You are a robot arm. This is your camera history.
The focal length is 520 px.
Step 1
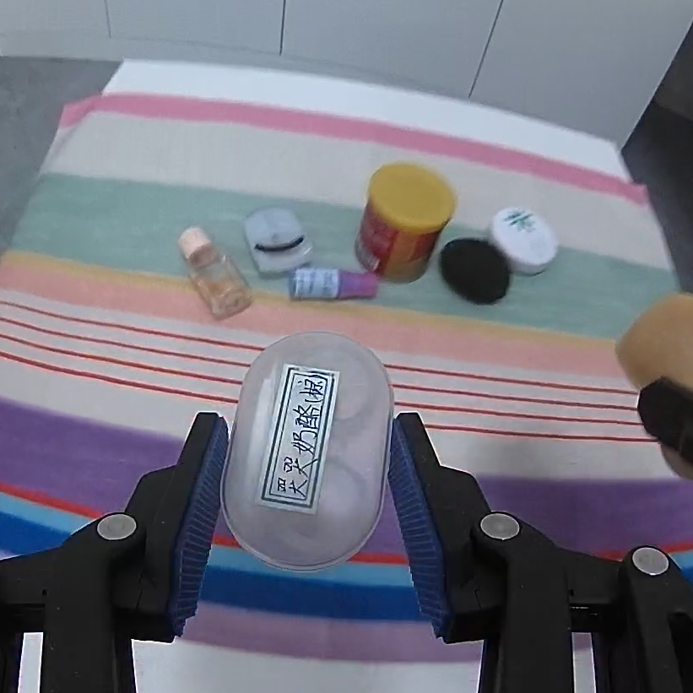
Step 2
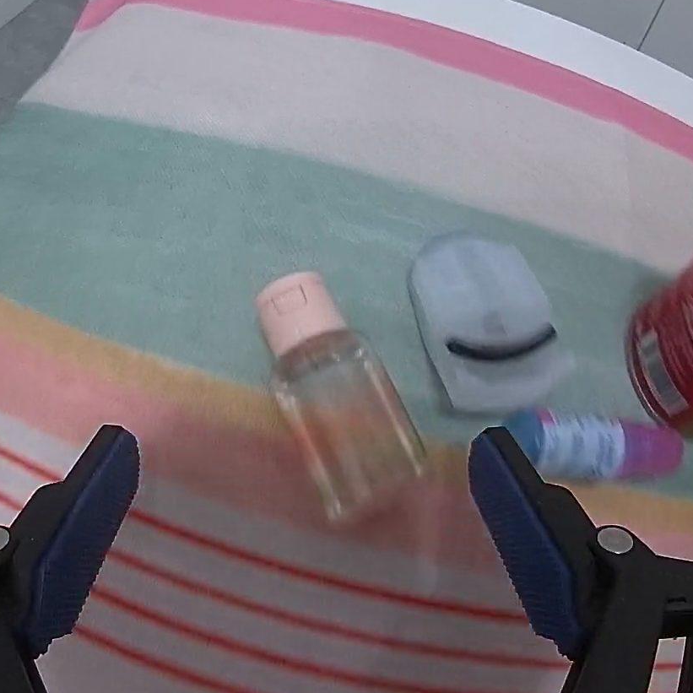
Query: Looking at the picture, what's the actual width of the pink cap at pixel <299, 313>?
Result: approx. 1.9 centimeters
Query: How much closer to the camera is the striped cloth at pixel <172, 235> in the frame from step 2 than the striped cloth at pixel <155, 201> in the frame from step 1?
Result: 21.4 centimeters
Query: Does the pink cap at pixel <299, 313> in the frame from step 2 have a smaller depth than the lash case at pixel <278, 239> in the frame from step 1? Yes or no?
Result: yes
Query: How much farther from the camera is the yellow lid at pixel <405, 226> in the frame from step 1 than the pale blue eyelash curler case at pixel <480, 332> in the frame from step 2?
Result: 17.3 centimeters
